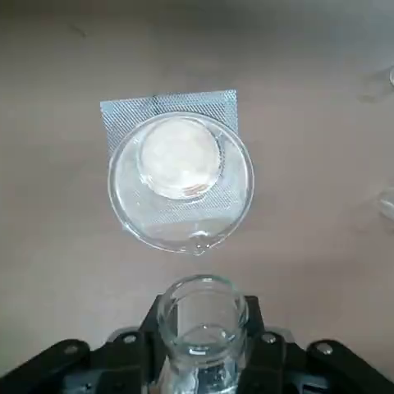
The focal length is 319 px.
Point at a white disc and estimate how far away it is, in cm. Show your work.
Pixel: (180, 156)
Endpoints: (141, 150), (219, 168)
Span in pixels = √((219 − 141)² + (168 − 150)²) = 80 px
Physical span ≈ 7.7 cm
Depth = focal length × physical span / span in pixels = 319 × 7.7 / 80 = 30.7 cm
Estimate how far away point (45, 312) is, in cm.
48.2
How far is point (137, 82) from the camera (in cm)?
40.6
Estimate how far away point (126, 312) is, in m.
0.502
